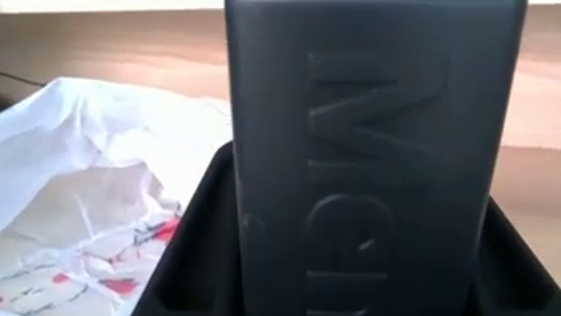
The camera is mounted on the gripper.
Checking: how far is the spot at <77, 56> from my camera right now? Roughly 73.6 cm.
Which is further into the scene, the spot at <204, 138> or the spot at <294, 118>? The spot at <204, 138> sits farther back.
Using depth, how far is the spot at <77, 56> from the spot at <319, 265>? That's roughly 73.9 cm.
does the spot at <399, 307> sit closer to the lens than the spot at <102, 101> does
Return a boolean. True
Give the depth of the spot at <319, 265> relative to the camera. Estimated at 7.4 cm.
